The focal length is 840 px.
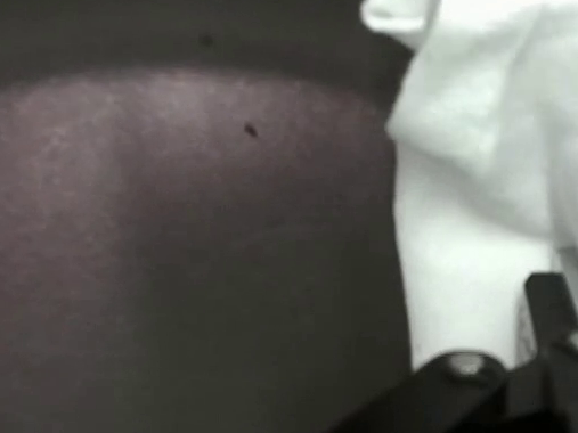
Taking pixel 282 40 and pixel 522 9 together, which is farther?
pixel 282 40

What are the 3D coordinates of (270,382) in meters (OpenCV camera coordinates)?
(-0.004, 0.037, 0.189)

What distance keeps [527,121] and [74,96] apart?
0.302ft

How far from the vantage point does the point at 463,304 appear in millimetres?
164

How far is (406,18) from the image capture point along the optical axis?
0.161 meters

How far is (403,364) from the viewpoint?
0.617 ft

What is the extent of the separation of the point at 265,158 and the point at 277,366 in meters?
0.046

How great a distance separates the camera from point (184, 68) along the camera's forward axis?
0.181m

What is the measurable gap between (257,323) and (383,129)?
0.166 ft

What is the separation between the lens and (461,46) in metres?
0.149

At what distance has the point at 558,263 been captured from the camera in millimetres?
154

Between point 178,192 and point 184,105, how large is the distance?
1.8 centimetres

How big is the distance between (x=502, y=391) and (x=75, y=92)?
0.362 feet

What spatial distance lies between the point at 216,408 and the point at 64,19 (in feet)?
0.284

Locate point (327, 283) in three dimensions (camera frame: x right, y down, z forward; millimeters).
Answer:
(9, 15, 187)

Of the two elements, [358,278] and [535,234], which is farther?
[358,278]

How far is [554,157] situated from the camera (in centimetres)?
14.7

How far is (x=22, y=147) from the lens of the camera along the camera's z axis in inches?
7.24

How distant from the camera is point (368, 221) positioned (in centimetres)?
18.5

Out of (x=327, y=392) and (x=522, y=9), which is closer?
(x=522, y=9)

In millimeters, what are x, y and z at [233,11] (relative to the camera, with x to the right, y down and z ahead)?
(-11, -42, 177)
